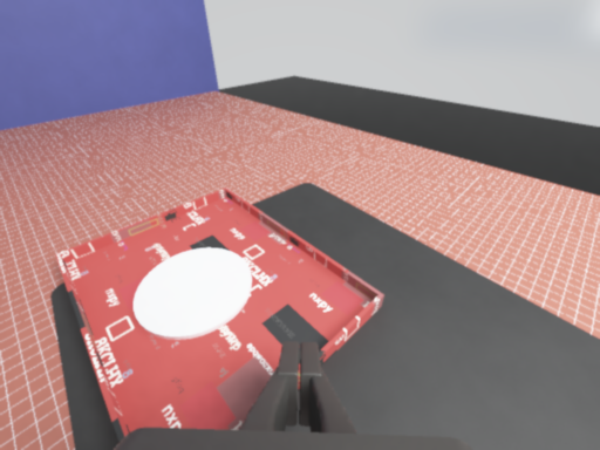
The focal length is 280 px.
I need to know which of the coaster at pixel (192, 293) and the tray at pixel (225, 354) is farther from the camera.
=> the coaster
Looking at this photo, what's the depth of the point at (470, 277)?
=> 23.6 cm
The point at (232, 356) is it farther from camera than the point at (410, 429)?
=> yes
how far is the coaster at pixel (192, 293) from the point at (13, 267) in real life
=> 17.6 cm
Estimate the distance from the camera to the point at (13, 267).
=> 24.9 cm
